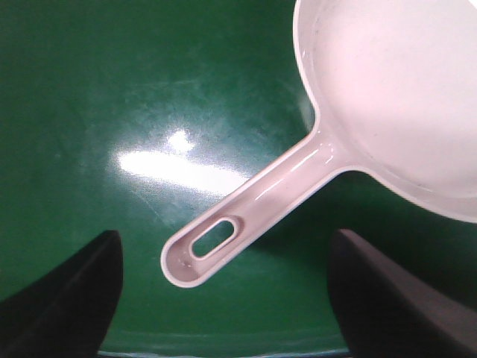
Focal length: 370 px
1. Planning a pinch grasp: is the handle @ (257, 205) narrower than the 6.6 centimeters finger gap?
Yep.
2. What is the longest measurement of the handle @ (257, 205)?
12.4 centimeters.
